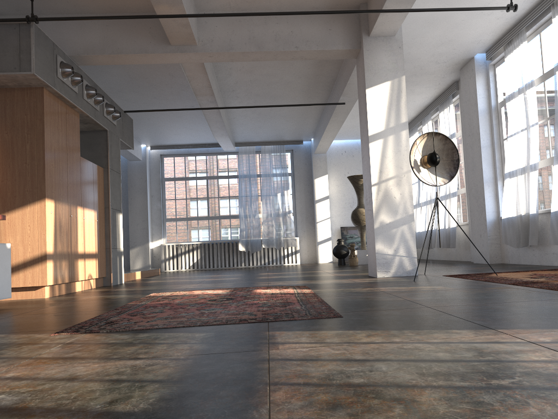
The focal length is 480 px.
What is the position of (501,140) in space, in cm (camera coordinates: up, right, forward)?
(149, 378, 904)

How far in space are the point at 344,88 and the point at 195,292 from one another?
546cm

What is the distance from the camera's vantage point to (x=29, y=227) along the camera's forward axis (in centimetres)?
611

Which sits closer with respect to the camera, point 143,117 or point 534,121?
point 534,121

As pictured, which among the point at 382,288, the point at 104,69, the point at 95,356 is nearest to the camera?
the point at 95,356

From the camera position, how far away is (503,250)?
8.95 m

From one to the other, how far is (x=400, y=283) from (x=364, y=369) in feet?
12.9

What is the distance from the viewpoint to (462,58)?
9304 millimetres

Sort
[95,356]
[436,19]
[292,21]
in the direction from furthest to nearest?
[436,19] → [292,21] → [95,356]

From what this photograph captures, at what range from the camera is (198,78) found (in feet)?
27.4

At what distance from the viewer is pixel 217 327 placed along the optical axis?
2916mm

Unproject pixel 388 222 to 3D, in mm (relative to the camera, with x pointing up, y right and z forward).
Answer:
(-40, 1262, 6822)

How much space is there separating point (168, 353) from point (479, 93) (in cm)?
865

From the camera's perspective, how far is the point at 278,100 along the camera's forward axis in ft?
37.2

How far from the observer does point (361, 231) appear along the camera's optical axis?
12.6m

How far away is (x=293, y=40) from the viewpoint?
7078 mm

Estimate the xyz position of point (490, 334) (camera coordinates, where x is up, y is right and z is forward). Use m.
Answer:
(-0.53, 0.89, 2.24)

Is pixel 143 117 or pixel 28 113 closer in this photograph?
pixel 28 113

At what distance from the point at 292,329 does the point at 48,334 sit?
1.53 metres

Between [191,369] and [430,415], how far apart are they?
98cm

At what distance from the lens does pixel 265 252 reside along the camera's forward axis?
1522 centimetres

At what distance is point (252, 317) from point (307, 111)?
31.8 ft

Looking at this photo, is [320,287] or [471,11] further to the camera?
[471,11]
